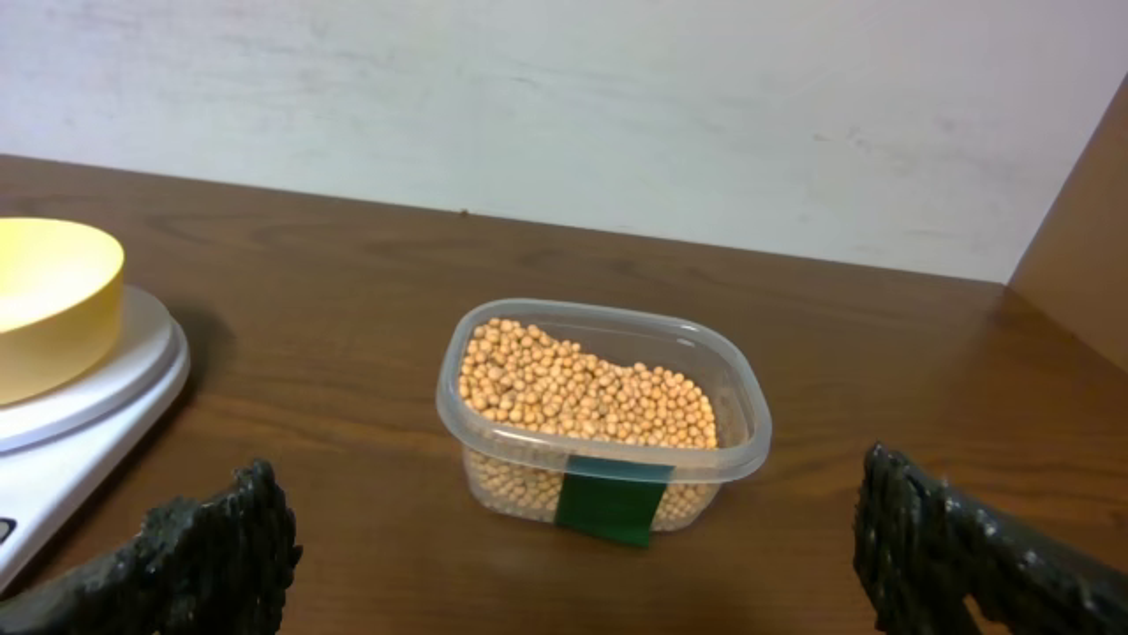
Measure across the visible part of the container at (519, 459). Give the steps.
Real size ≈ 15.0 cm
Opposite edges: (438, 400), (771, 433)
Apparent size = sqrt((771 - 438)^2 + (433 - 400)^2) = 335 px
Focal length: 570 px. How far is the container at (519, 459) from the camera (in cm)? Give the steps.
Distance from the camera = focal length * real size / apparent size = 570 * 15.0 / 335 = 25.5 cm
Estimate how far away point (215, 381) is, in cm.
34.1
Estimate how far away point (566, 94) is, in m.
0.55
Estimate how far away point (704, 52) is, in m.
0.53
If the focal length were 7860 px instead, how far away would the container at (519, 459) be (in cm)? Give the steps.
Distance from the camera = focal length * real size / apparent size = 7860 * 15.0 / 335 = 351.9 cm
